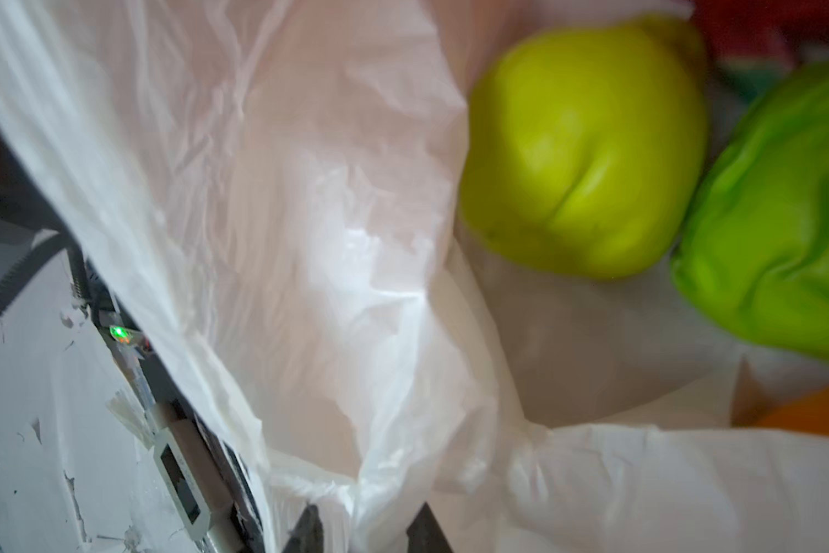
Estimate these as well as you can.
1. Is the yellow-green fruit to your left, gripper-wise? (Y/N)
N
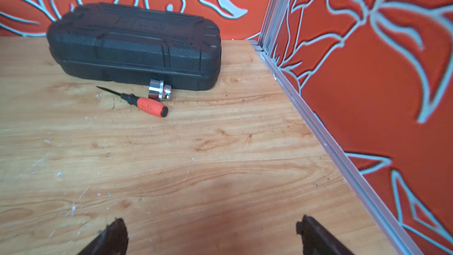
2. Is the metal socket at (158, 93) to your left, gripper-wise? (Y/N)
Y
